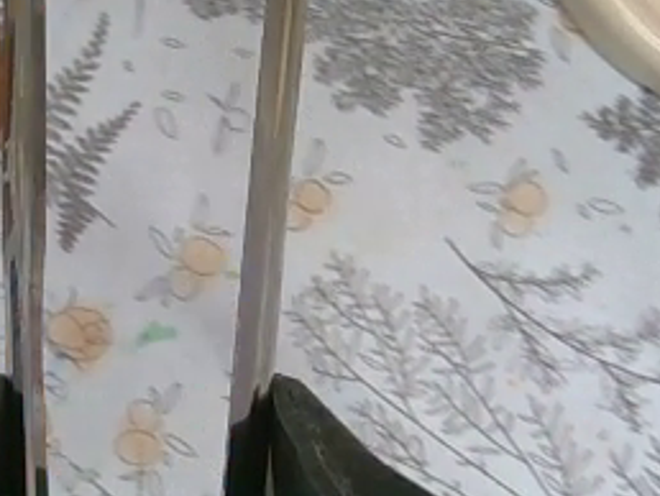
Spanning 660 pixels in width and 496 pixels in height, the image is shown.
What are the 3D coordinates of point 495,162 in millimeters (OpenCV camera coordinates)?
(46, -24, 302)

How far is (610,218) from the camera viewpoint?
305mm

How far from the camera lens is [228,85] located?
0.297m

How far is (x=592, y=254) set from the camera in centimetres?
30.5

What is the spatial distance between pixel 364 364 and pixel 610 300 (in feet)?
0.236

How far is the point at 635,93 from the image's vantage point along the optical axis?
12.00 inches

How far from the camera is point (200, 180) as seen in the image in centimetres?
29.7

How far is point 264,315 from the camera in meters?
0.297

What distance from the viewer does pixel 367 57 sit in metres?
0.300

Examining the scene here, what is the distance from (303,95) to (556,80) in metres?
0.072

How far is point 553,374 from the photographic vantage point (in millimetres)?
305

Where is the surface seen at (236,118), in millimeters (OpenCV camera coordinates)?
(-28, -38, 298)

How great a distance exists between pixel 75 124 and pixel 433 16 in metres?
0.109

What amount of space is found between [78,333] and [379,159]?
0.339 ft

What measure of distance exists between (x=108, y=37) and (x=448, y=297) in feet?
0.414

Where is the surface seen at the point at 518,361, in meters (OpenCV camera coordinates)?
(0.053, 0.033, 0.304)

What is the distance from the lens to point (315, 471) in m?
0.106

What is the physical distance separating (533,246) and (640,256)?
0.098ft
